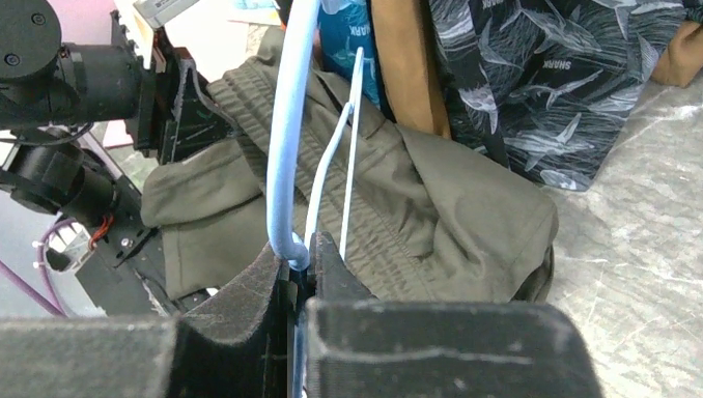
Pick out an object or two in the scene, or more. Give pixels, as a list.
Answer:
- hanger (287,124)

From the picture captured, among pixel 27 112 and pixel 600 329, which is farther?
pixel 600 329

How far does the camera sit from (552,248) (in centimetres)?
37.9

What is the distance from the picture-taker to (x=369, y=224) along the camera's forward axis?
1.310 feet

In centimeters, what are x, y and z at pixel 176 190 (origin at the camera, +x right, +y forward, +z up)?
(-20.8, 52.1, 1.0)

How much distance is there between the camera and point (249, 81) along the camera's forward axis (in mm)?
393

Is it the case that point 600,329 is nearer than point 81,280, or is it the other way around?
point 600,329

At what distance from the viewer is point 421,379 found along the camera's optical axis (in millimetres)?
31

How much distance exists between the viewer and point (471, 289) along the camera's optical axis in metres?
0.344

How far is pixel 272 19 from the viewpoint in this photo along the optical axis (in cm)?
63.9

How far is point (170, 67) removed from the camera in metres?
0.309

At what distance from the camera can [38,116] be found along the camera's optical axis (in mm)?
278

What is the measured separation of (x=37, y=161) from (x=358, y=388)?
1.786ft

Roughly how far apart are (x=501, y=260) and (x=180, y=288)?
340 millimetres

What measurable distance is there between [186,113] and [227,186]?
201 mm

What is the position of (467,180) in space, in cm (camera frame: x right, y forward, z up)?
(9.3, 37.0, 1.5)

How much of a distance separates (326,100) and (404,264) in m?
0.158

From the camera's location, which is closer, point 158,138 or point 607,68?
point 158,138
